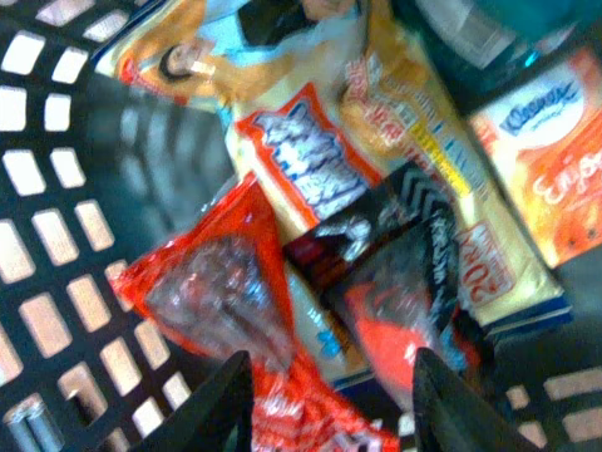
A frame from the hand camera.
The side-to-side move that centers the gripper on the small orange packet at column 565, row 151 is 92 millimetres right.
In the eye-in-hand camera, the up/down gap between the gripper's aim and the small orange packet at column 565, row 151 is 28 millimetres up.
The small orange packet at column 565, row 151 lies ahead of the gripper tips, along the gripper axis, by 88 millimetres.
